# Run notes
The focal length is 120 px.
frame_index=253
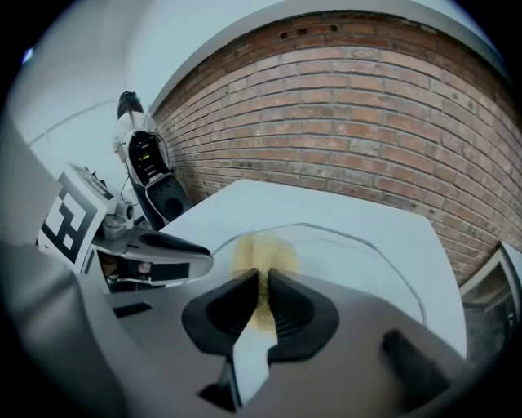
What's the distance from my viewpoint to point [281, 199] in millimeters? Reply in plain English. Point [281, 199] sits about 412 millimeters away.
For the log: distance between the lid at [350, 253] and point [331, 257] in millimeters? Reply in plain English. Somewhere around 45 millimeters.
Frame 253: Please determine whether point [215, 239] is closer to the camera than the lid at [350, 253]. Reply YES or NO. NO.
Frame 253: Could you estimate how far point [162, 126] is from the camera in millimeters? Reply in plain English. About 1003 millimeters from the camera.
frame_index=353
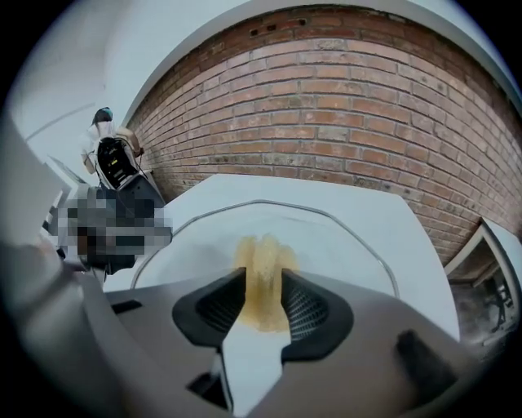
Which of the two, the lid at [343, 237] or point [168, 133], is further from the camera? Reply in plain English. The farther one is point [168, 133].
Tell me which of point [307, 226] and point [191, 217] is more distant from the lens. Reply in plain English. Point [191, 217] is farther.
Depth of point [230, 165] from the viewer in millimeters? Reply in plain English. Approximately 684 millimeters.
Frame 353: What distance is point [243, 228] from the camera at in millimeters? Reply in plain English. That's 270 millimeters.
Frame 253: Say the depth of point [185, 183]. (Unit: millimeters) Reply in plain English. Estimated at 1314 millimeters.
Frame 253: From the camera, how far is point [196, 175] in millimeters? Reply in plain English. It's roughly 1082 millimeters from the lens.
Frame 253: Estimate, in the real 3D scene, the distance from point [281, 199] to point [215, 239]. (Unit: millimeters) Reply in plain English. I get 245 millimeters.
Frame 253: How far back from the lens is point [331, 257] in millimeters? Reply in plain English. Around 217 millimeters.
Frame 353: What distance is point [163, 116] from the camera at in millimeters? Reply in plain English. Maybe 667 millimeters.
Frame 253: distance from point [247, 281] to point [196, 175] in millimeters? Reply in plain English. Roughly 1230 millimeters.
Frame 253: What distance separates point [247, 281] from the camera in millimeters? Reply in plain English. 90 millimeters or so.
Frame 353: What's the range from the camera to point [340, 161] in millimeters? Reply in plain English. Roughly 436 millimeters from the viewpoint.
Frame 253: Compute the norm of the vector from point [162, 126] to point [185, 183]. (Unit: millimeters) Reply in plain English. I get 737 millimeters.
